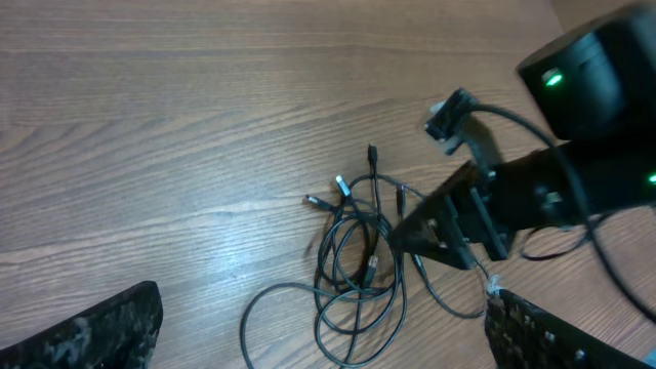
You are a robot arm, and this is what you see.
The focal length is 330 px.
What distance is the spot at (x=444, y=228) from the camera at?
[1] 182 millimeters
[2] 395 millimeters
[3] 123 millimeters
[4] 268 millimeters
4
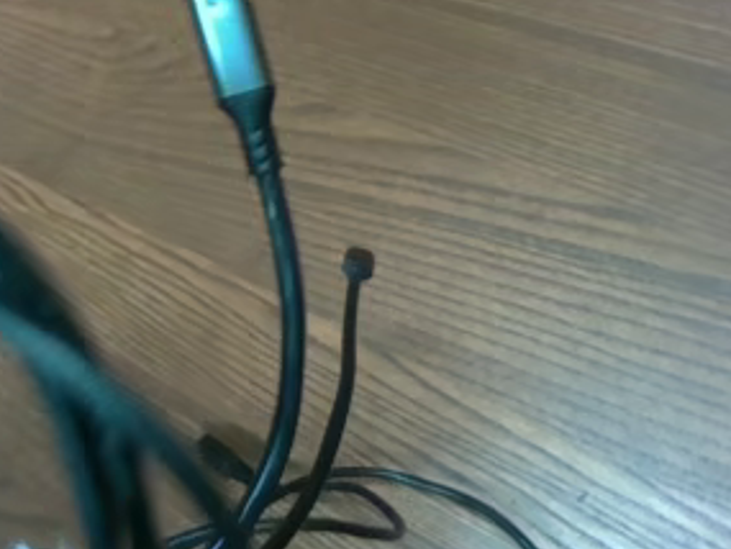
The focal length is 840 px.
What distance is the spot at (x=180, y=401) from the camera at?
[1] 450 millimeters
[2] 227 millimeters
1
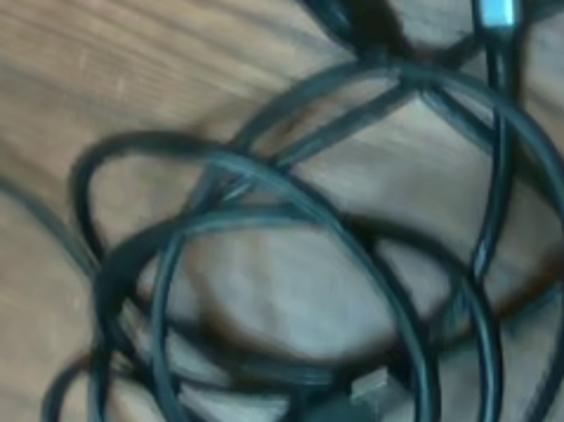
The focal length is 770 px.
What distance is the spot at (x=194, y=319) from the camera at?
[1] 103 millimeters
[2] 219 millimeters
2
